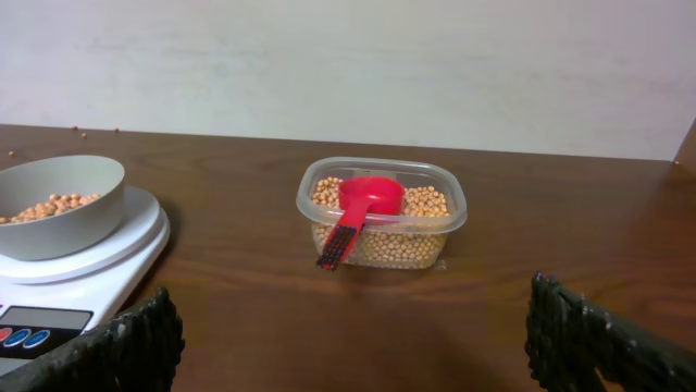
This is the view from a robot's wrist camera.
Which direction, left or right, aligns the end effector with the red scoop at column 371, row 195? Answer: right
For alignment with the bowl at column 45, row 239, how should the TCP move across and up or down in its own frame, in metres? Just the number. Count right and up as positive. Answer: (-0.230, -0.071)
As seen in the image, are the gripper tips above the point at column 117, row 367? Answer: yes
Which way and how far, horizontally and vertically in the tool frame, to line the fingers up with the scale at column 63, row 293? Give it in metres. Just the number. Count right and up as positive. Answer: (-0.226, -0.118)
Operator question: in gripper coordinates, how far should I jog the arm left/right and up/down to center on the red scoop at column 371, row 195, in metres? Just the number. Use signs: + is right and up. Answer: (0.025, -0.075)
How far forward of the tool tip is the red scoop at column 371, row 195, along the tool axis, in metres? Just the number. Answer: 0.245
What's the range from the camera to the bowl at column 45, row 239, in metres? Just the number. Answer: 0.267
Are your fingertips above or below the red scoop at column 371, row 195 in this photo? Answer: below
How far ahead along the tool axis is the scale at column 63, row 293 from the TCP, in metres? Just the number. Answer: 0.148
